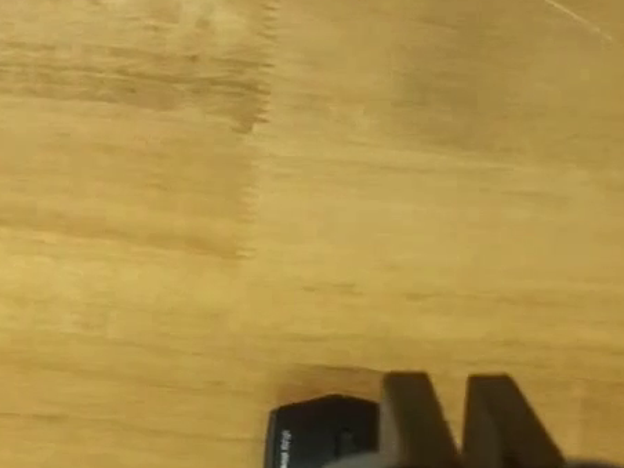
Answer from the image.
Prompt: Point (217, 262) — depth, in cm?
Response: 36 cm.

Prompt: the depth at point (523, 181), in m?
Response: 0.37 m.

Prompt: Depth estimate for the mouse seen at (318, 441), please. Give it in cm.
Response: 35 cm.

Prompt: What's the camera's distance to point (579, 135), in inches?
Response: 15 in.

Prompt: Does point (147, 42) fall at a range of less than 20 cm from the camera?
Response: No.

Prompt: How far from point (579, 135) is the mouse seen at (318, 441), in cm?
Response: 14 cm.

